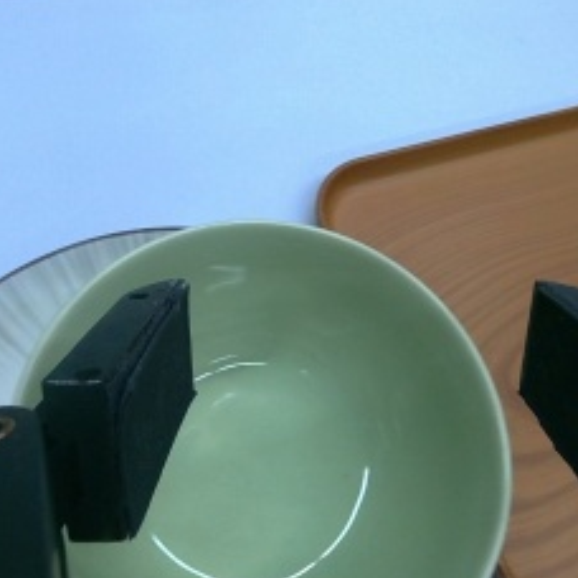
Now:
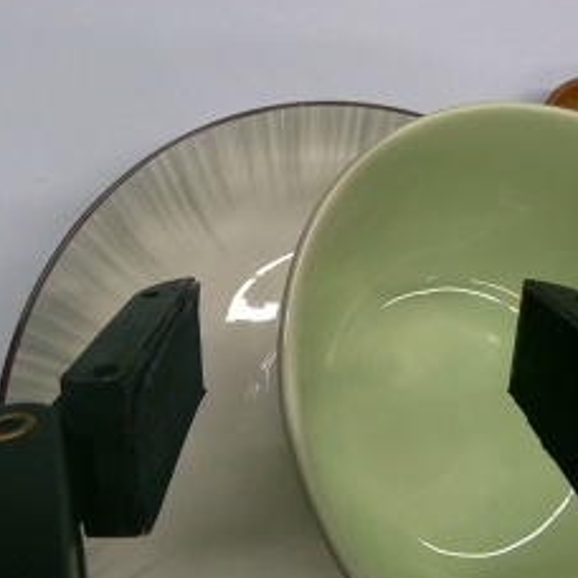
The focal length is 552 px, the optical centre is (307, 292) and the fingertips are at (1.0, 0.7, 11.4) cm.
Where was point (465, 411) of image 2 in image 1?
[258, 466]
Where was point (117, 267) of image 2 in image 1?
out of view
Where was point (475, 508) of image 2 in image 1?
[273, 547]
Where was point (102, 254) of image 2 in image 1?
out of view
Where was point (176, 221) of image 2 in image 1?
out of view
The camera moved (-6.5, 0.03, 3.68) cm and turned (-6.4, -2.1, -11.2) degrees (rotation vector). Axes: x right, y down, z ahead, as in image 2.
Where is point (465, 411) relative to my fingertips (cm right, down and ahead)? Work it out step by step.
Match in image 1: (258, 466)
Lens distortion: small
Without the rotation = (258, 466) rotated by (6.4, 2.1, 11.2) degrees = (253, 390)
Parallax in x = 253 - 465 = -212 px
Pixels from centre = 253 - 307 = -54 px
Depth = (focal length · move right - pixels from centre · move ahead) / parallax = (552 · (-6.5) - (-54) · 3.68) / (-212) = (-3588 - (-198.72)) / (-212) = -3389.28 / (-212) = 16.0 cm
Right of the camera = (x - centre x) · depth / focal length = (465 - 307) · 16.0 / 552 = 4.6 cm
Down from the camera = (y - centre y) · depth / focal length = (411 - 292) · 16.0 / 552 = 3.4 cm
Offset = (right, down, depth) - fingertips = (4.6, 3.4, 16.0) - (1.0, 0.7, 11.4) = (3.6, 2.7, 4.6) cm
Would the fingertips close on that exact spot? no
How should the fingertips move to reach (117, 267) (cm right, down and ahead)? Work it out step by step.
Match in image 1: out of view, so can't triangulate
Depth by eye ≈ 14.6 cm
Right of the camera = (x - centre x) · depth / focal length = (117 - 307) · 14.6 / 552 = -5.0 cm
Down from the camera = (y - centre y) · depth / focal length = (267 - 292) · 14.6 / 552 = -0.7 cm
Offset = (right, down, depth) - fingertips = (-5.0, -0.7, 14.6) - (1.0, 0.7, 11.4) = (-6.0, -1.4, 3.2) cm
Would the fingertips close on that exact spot? no
